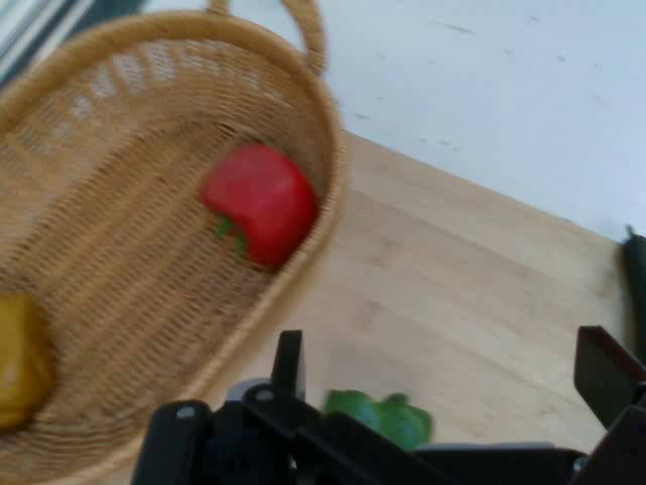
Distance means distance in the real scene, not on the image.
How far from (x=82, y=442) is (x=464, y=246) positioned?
0.28 metres

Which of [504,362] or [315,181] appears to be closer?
[504,362]

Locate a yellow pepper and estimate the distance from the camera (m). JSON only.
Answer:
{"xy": [20, 358], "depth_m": 0.386}

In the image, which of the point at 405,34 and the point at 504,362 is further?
the point at 405,34

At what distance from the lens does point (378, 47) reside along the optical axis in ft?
1.66

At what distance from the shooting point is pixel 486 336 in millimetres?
389

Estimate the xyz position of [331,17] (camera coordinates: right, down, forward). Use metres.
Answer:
(0.007, -0.193, 0.528)

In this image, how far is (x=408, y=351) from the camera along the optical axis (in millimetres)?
392

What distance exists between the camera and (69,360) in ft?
1.38

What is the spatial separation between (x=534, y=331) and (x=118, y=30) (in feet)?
1.18

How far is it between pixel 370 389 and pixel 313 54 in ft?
0.72

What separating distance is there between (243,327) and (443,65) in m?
0.28

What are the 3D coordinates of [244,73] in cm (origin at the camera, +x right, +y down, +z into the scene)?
(-6.0, -12.7, 46.3)

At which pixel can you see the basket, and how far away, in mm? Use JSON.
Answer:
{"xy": [323, 152], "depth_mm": 416}

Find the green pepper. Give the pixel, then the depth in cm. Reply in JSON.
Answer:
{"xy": [384, 416], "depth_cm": 33.2}

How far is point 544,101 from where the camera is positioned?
46.0cm

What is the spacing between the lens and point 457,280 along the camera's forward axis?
16.03 inches

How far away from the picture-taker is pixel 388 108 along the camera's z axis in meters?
0.48

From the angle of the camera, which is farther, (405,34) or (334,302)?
(405,34)

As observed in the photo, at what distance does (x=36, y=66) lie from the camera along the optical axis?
445 millimetres
